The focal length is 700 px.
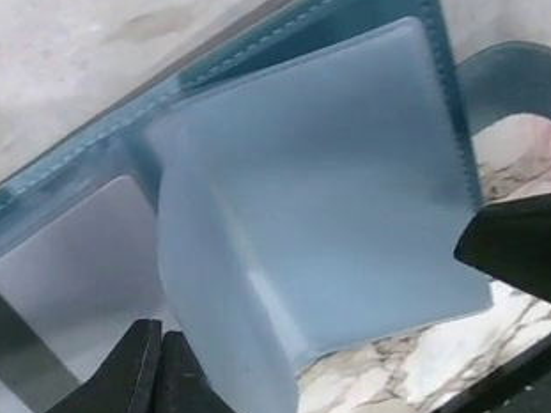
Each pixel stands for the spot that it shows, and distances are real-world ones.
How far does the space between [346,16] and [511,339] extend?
0.17 metres

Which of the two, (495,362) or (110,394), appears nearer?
(110,394)

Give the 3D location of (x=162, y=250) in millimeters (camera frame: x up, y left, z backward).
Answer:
(-9, 24, -145)

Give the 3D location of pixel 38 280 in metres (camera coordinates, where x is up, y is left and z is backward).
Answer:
(-0.016, 0.053, -0.148)

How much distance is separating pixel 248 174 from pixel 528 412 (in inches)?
8.43

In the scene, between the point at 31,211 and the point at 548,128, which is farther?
the point at 548,128

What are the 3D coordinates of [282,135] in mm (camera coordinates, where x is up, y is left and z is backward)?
(15, -1, -155)

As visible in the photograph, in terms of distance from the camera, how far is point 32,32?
132 mm

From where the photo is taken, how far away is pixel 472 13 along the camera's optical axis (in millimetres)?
188

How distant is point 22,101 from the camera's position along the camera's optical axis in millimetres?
136

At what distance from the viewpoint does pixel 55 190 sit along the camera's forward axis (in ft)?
0.47

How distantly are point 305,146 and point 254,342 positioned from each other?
0.05 m

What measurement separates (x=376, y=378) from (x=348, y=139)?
0.366 ft

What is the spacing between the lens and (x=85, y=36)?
5.41 inches

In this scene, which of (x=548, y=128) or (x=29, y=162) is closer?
(x=29, y=162)

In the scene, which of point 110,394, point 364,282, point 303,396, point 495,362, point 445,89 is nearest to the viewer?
point 110,394

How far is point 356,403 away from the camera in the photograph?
242mm

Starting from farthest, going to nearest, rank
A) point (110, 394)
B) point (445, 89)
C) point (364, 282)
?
point (364, 282), point (445, 89), point (110, 394)

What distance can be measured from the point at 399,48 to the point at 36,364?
0.354ft

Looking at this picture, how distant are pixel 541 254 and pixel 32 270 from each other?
0.352 feet

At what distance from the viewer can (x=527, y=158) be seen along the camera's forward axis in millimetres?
227

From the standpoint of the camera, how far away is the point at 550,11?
0.20m

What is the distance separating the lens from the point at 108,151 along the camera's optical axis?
0.15m
